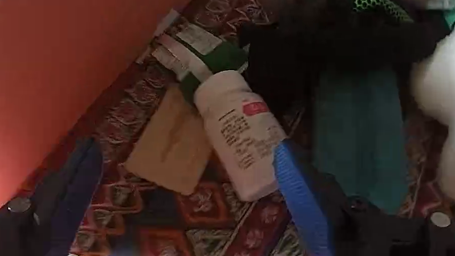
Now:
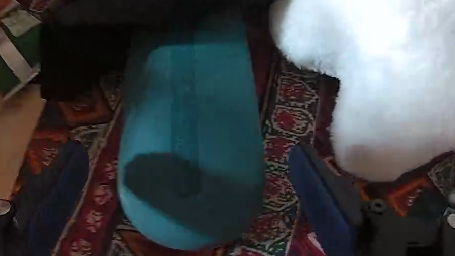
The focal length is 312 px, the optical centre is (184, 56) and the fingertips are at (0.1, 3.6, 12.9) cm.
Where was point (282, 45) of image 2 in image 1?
[418, 97]
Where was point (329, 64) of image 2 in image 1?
[446, 116]
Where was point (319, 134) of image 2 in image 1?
[428, 164]
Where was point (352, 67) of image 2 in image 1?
out of view
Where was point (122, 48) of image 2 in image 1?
[310, 84]
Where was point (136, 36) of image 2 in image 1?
[324, 76]
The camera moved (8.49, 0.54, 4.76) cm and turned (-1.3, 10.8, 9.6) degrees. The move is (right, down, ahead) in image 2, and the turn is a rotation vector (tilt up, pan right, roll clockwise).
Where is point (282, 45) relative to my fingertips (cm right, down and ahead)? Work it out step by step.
Same point in image 1: (418, 97)
Lens distortion: too large to triangulate
Depth ~ 17.3 cm
Right of the camera ~ 5.7 cm
Down from the camera ~ -0.6 cm
From the fingertips = (right, down, depth) - fingertips = (5.7, -0.6, 17.3) - (0.1, 3.6, 12.9) = (5.6, -4.2, 4.4) cm
Between the fingers? no
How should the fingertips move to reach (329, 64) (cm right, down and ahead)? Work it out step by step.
Same point in image 1: (446, 116)
Lens distortion: too large to triangulate
Depth ~ 15.2 cm
Right of the camera ~ 7.7 cm
Down from the camera ~ 0.4 cm
From the fingertips = (right, down, depth) - fingertips = (7.7, 0.4, 15.2) - (0.1, 3.6, 12.9) = (7.6, -3.2, 2.3) cm
Between the fingers? no
